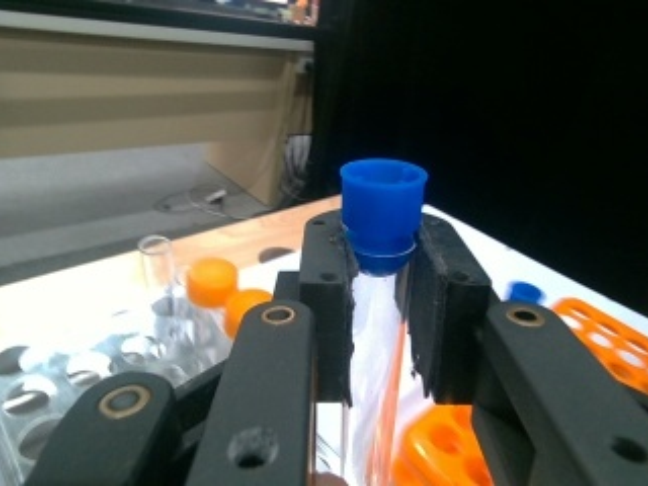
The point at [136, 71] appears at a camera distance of 138 centimeters.
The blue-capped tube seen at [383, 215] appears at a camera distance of 9 centimeters.
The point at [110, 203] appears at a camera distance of 182 centimeters.
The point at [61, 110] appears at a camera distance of 129 centimeters.
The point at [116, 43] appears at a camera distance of 129 centimeters.
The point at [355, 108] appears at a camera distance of 143 centimeters.
